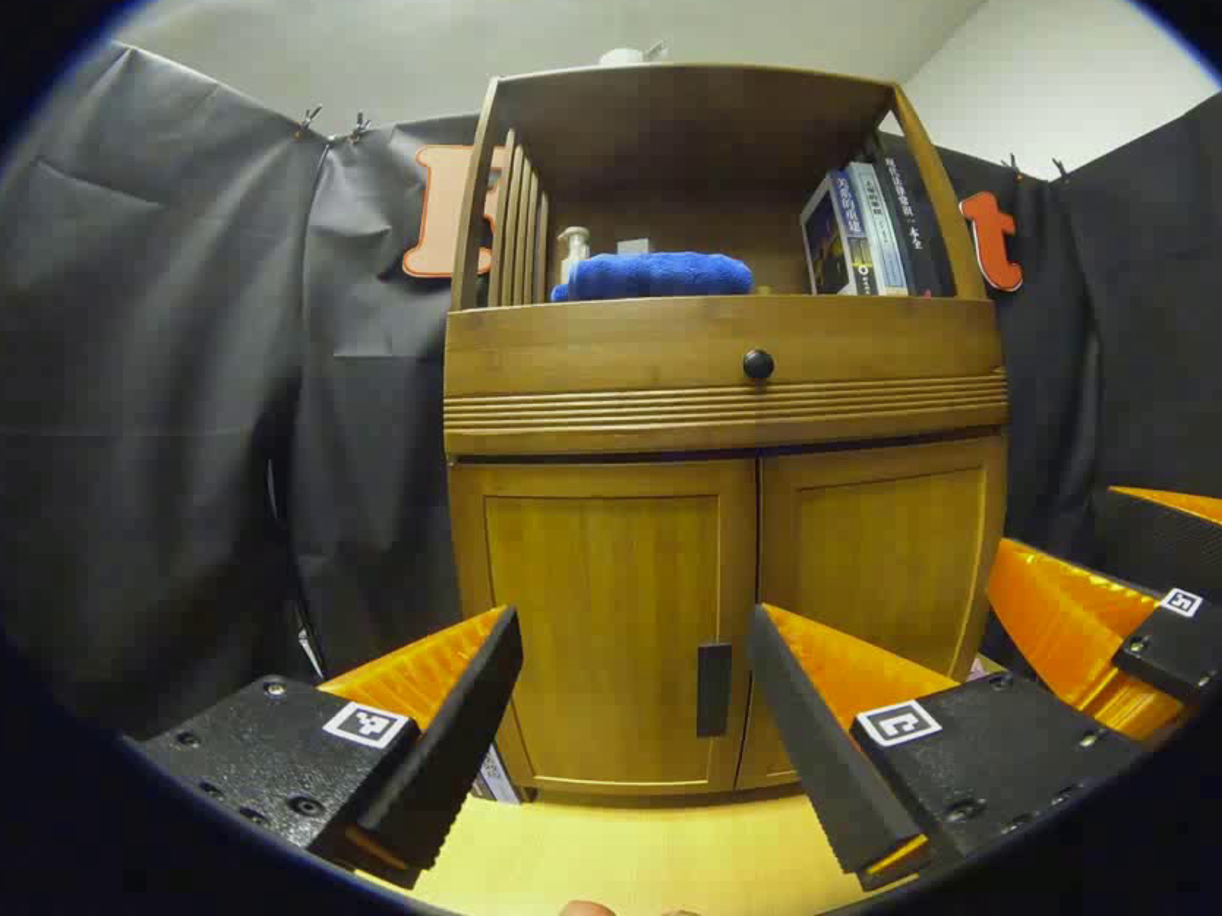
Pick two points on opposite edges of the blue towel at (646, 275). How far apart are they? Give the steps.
True size ≈ 17.5 cm
Opposite edges: (567, 278), (752, 272)
Apparent size = √((752 - 567)² + (278 - 272)²) = 185 px
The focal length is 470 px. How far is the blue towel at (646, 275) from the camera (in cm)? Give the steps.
Depth = focal length · true size / apparent size = 470 · 17.5 / 185 = 44.5 cm
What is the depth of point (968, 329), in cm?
36.5
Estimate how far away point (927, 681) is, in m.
0.079
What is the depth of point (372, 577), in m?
0.620
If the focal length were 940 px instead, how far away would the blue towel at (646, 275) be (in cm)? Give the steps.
Depth = focal length · true size / apparent size = 940 · 17.5 / 185 = 88.9 cm
